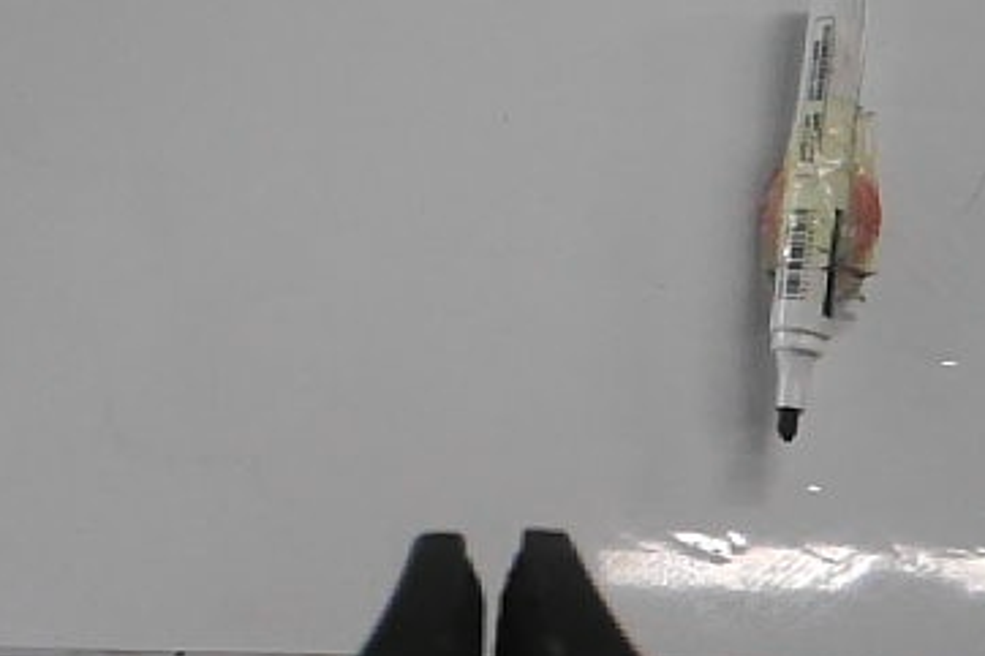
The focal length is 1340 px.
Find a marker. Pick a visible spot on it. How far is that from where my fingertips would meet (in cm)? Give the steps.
Where the fingertips would meet: pixel (487, 629), depth ≈ 11.6 cm
Marker: pixel (820, 213), depth ≈ 33.5 cm
Forward = object depth − fingertip depth = 33.5 − 11.6 = 21.9 cm
Right of the fingertips ≈ 8.2 cm
Down from the fingertips ≈ -4.2 cm
Total distance = √(forward² + right² + down²) = √(21.9² + 8.2² + (-4.2)²) = 23.8 cm
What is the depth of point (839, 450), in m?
0.34
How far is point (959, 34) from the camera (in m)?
0.37
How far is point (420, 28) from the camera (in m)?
0.38
